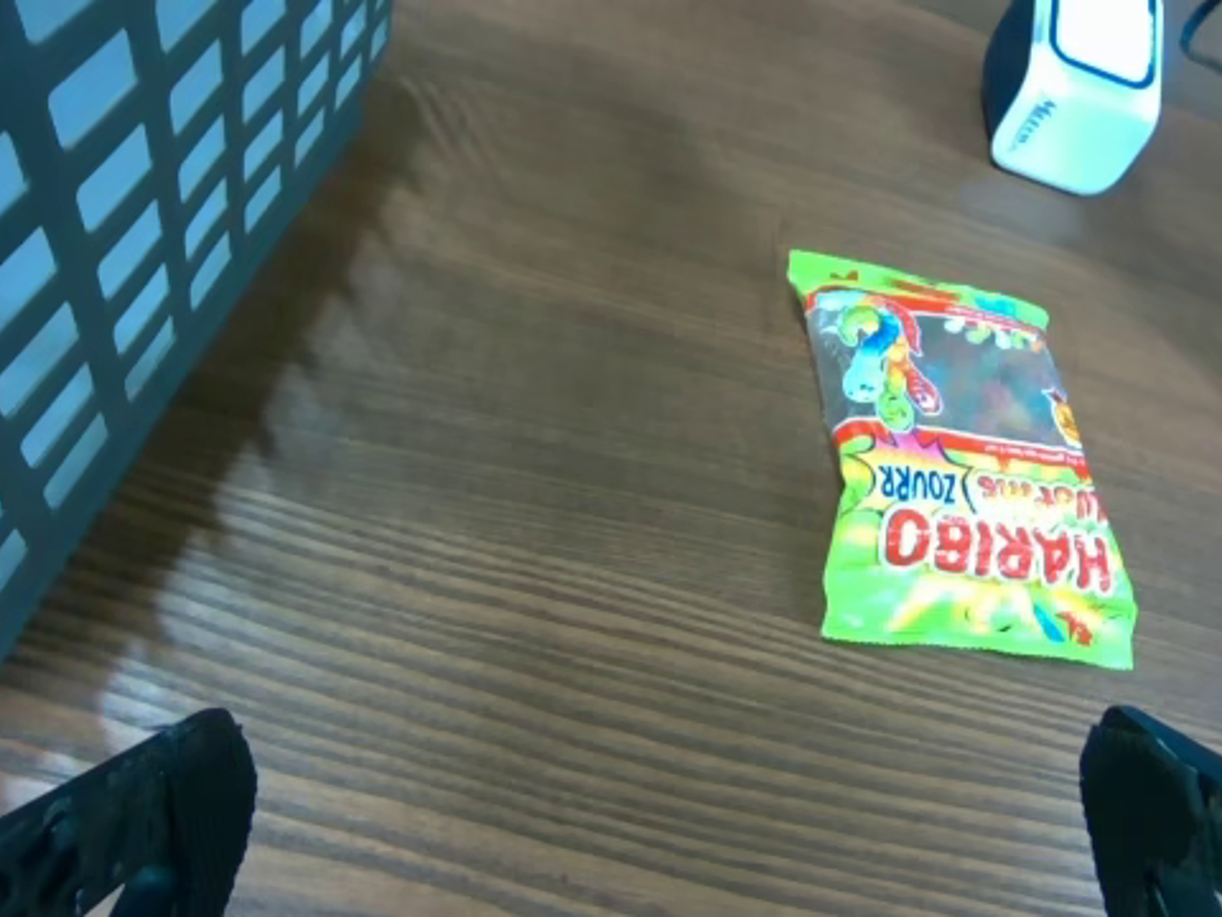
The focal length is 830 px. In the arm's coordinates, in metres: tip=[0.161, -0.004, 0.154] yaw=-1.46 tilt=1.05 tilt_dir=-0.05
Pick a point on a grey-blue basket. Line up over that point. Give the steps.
Grey-blue basket: at (105, 138)
Spot straight below the gripper: (505, 891)
Gap right in the picture ~ -0.113 m
Gap up in the picture ~ 0.125 m
Picture right, in the arm's axes = (cos(yaw), sin(yaw)) = (cos(-1.46), sin(-1.46)) = (0.111, -0.994)
Picture up, in the arm's axes = (-sin(yaw), cos(yaw)) = (0.994, 0.111)
Move = gap right * picture right + gap up * picture up = -0.113 * (0.111, -0.994) + 0.125 * (0.994, 0.111) = (0.112, 0.126) m
Goal = tip + move = (0.161, -0.004) + (0.112, 0.126) = (0.273, 0.122) m
Distance to move = sqrt(0.112**2 + 0.126**2) = 0.169 m
Lined up to begin with (within 0.02 m)? 0.169 >= 0.02, so no
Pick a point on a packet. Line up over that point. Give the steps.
Packet: at (971, 556)
Spot straight below the gripper: (505, 891)
Gap right in the picture ~ 0.161 m
Gap up in the picture ~ 0.118 m
Picture right, in the arm's axes = (cos(yaw), sin(yaw)) = (cos(-1.46), sin(-1.46)) = (0.111, -0.994)
Picture up, in the arm's axes = (-sin(yaw), cos(yaw)) = (0.994, 0.111)
Move = gap right * picture right + gap up * picture up = 0.161 * (0.111, -0.994) + 0.118 * (0.994, 0.111) = (0.135, -0.147) m
Goal = tip + move = (0.161, -0.004) + (0.135, -0.147) = (0.296, -0.151) m
Distance to move = sqrt(0.135**2 + (-0.147)**2) = 0.200 m
Lined up to begin with (within 0.02 m)? 0.200 >= 0.02, so no
